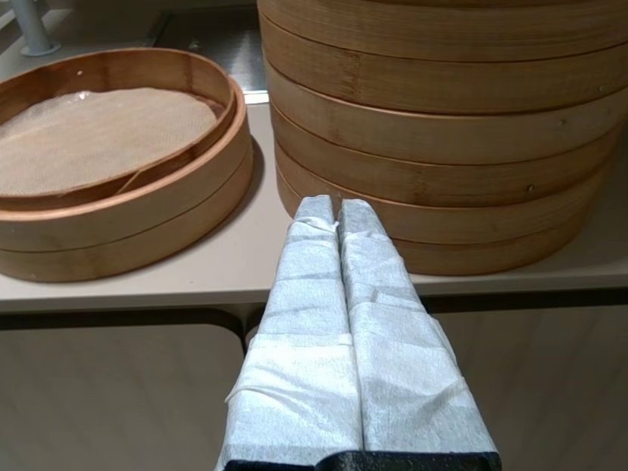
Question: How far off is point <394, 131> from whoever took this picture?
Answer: 0.295 m

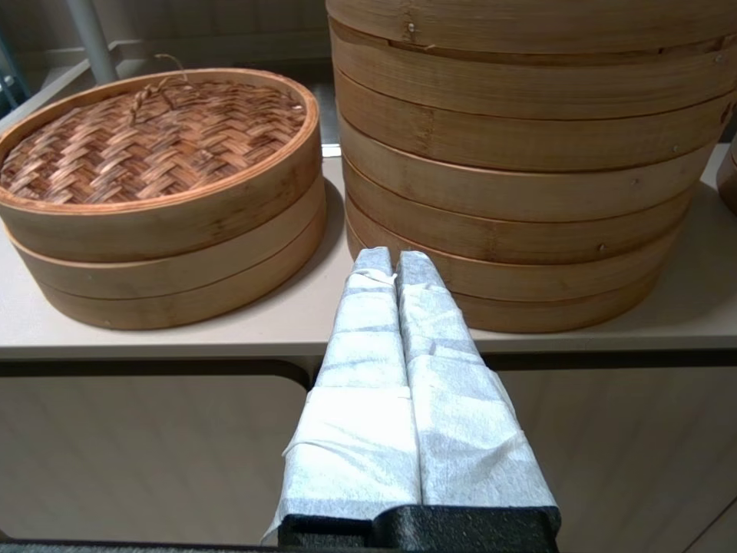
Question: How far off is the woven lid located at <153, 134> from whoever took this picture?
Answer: 0.402 m

